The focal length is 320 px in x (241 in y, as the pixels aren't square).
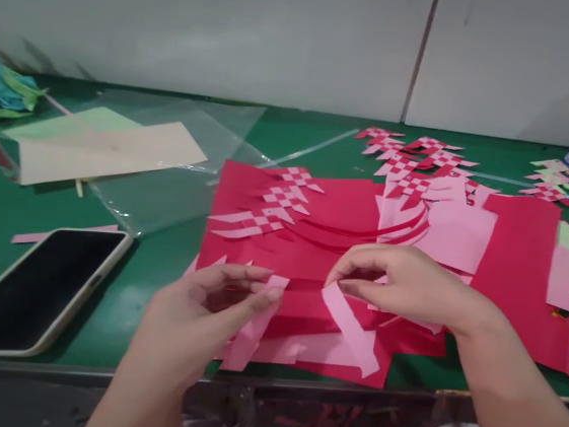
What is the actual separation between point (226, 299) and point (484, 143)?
56.7 cm

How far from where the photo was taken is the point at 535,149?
0.535 metres

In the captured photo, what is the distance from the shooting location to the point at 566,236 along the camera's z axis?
35.8 centimetres

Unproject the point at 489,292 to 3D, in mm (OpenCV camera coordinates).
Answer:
(210, 109, 289)

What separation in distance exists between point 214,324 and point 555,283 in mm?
344

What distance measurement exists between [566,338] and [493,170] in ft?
1.200

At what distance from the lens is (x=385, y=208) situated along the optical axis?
42.9cm

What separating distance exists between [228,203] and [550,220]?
16.76 inches

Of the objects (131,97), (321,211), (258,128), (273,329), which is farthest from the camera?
(131,97)

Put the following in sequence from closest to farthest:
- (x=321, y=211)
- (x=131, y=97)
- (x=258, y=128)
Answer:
1. (x=321, y=211)
2. (x=258, y=128)
3. (x=131, y=97)

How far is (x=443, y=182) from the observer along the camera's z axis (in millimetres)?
460

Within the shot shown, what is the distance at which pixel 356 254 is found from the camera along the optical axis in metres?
0.245

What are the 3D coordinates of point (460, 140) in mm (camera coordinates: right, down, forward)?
(321, -184, 560)

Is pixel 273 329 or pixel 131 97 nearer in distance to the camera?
pixel 273 329

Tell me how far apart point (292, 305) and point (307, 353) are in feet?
0.212

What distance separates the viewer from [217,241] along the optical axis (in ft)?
1.302

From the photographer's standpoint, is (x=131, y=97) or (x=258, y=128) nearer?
(x=258, y=128)

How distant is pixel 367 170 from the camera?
50.0cm

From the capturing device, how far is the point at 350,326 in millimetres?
204

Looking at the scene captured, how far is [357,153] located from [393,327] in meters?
0.373

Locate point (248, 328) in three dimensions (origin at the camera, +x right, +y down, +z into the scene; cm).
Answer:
(-2.8, 12.2, 26.6)

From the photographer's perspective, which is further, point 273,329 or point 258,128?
point 258,128

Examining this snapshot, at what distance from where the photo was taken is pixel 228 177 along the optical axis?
1.499 feet
